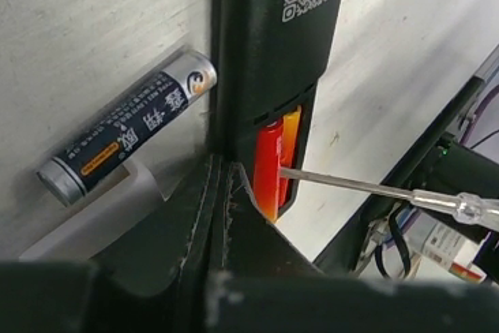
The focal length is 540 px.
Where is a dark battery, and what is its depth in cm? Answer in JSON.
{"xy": [126, 130], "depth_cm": 10.7}
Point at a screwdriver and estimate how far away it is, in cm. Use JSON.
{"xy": [492, 213], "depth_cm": 17.2}
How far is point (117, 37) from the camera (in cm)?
10.3
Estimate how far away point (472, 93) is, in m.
0.439
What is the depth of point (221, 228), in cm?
9.4
